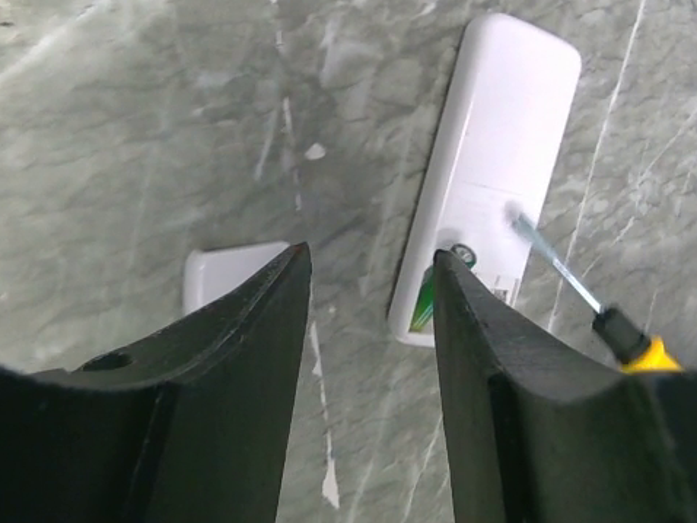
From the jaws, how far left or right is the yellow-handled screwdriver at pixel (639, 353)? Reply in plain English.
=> The left/right gap between the gripper fingers and the yellow-handled screwdriver at pixel (639, 353) measures 3.7in right.
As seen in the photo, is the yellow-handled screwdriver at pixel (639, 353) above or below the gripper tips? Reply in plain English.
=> In the photo, the yellow-handled screwdriver at pixel (639, 353) is below the gripper tips.
